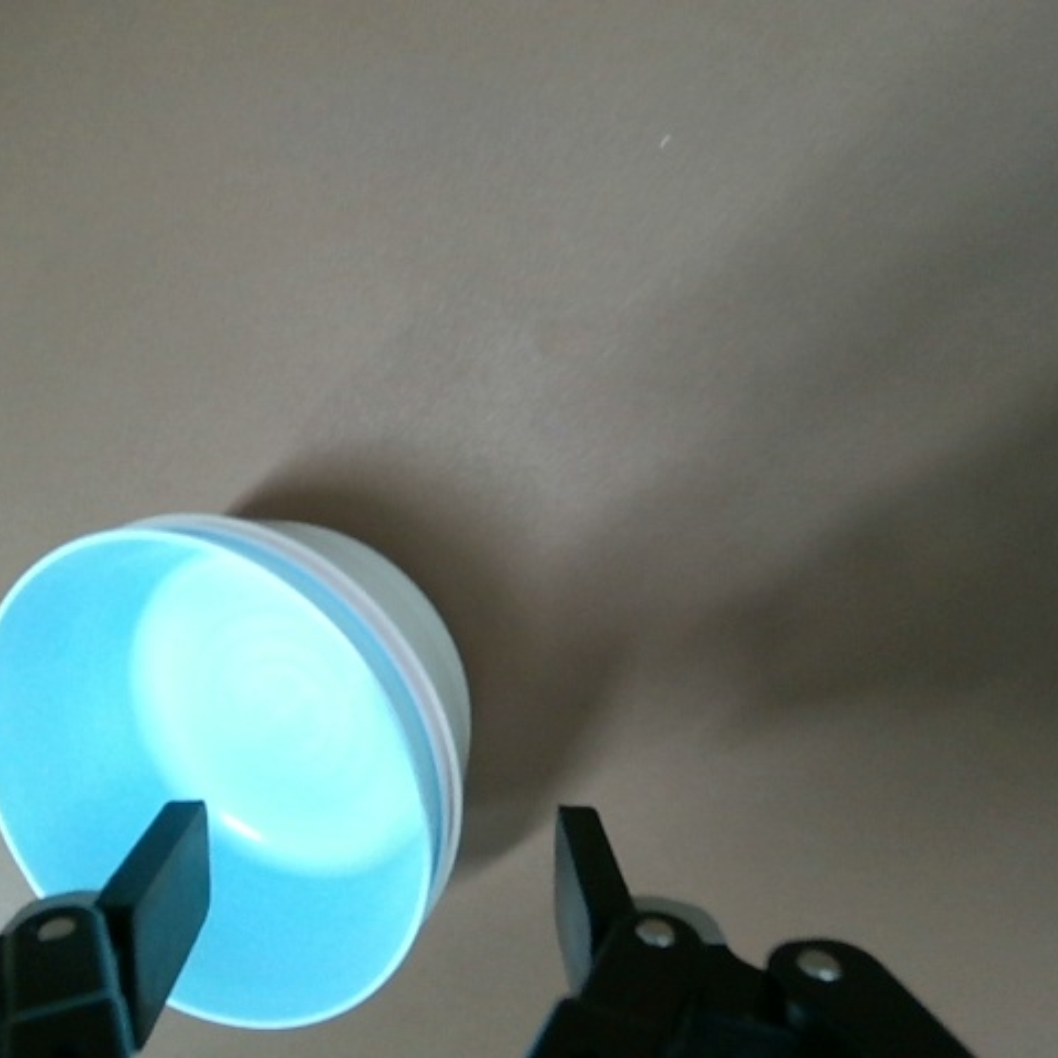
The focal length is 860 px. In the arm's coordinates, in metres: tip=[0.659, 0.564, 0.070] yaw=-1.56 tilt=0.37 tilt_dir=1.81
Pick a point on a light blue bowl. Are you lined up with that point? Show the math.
Light blue bowl: pixel (256, 671)
Spot straight below the gripper: (471, 731)
Gap right in the picture ~ -0.060 m
Gap up in the picture ~ 0.010 m
Picture right, in the arm's axes = (cos(yaw), sin(yaw)) = (cos(-1.56), sin(-1.56)) = (0.011, -1.000)
Picture up, in the arm's axes = (-sin(yaw), cos(yaw)) = (1.000, 0.011)
Move = gap right * picture right + gap up * picture up = -0.060 * (0.011, -1.000) + 0.010 * (1.000, 0.011) = (0.009, 0.060) m
Target = tip + move = (0.659, 0.564) + (0.009, 0.060) = (0.668, 0.624) m
Distance to move = sqrt(0.009**2 + 0.060**2) = 0.061 m
Lined up (within 0.02 m)? 0.061 >= 0.02, so no
